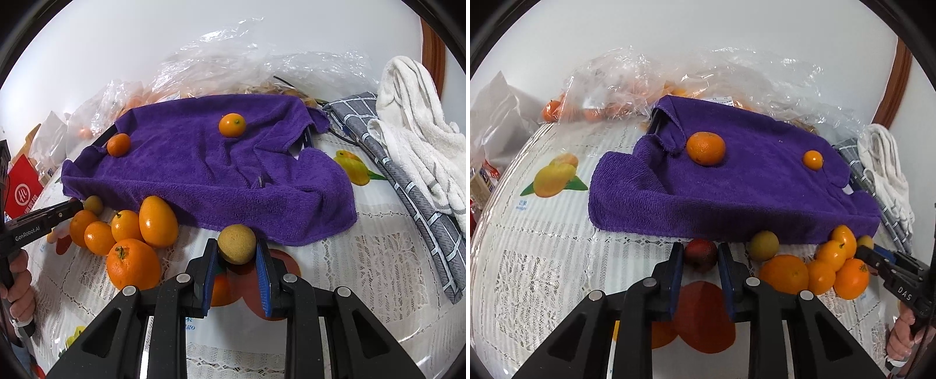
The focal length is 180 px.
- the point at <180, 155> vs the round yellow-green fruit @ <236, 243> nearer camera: the round yellow-green fruit @ <236, 243>
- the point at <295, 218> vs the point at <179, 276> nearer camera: the point at <179, 276>
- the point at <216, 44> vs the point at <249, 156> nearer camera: the point at <249, 156>
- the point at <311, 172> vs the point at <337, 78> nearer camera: the point at <311, 172>
